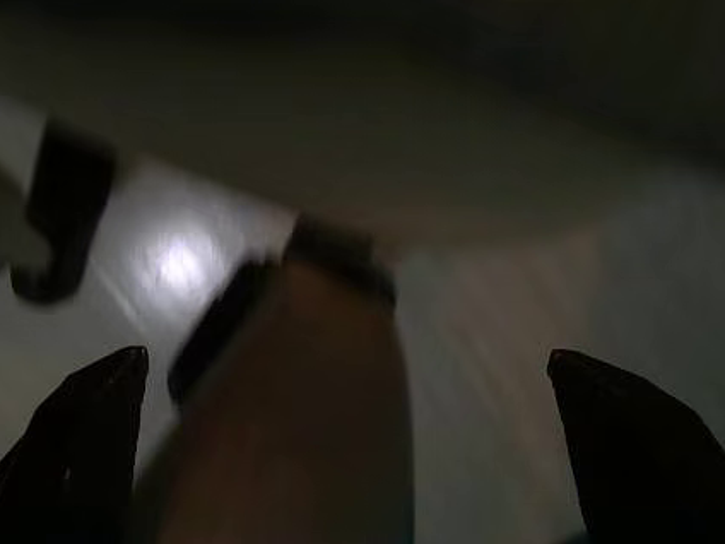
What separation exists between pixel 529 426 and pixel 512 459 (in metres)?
0.035

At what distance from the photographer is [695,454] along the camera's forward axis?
8.5 cm

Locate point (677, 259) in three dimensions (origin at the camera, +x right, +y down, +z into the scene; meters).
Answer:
(0.272, -0.011, 0.629)

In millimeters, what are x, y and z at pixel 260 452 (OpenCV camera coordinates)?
(-20, 35, 134)

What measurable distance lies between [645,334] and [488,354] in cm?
14.0

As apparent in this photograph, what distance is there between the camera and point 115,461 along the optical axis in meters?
0.093

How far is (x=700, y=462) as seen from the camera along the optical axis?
8.4 cm

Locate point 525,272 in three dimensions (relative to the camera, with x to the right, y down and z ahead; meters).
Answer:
(0.141, 0.001, 0.622)

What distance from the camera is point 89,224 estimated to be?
1.863 ft

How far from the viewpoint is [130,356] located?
0.343 ft

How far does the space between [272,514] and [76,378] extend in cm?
4.5

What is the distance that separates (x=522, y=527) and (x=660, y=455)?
630 millimetres

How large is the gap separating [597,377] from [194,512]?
0.067 m

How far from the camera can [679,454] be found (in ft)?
0.279

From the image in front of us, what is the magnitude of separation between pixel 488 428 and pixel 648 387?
567 millimetres

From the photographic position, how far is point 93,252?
0.607m

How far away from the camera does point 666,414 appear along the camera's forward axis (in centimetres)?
9.2

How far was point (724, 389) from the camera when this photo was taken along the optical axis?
2.152ft
